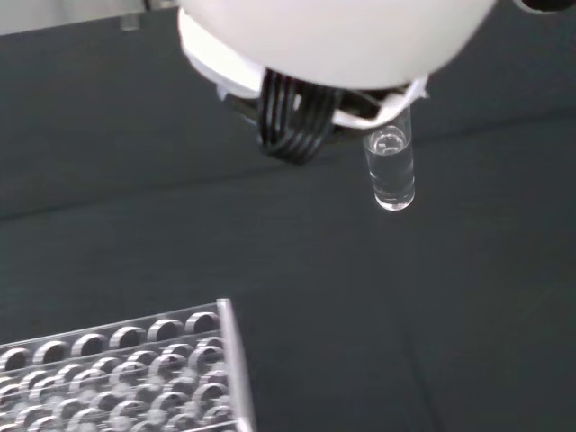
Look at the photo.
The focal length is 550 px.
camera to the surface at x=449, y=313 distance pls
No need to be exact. The depth is 43 centimetres.
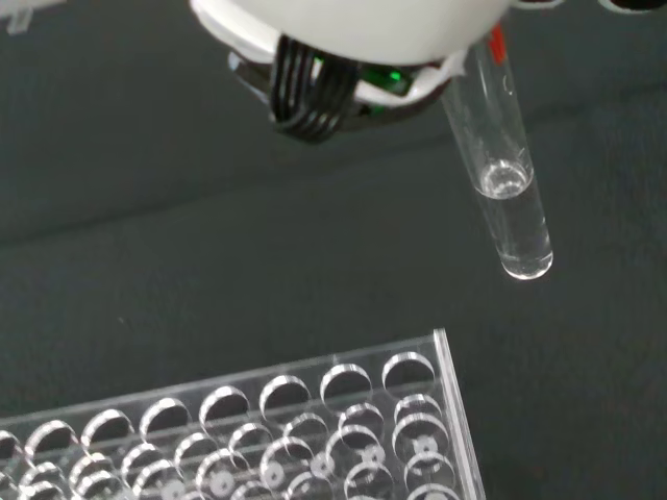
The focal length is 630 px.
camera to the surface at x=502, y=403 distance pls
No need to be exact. The depth is 30 centimetres.
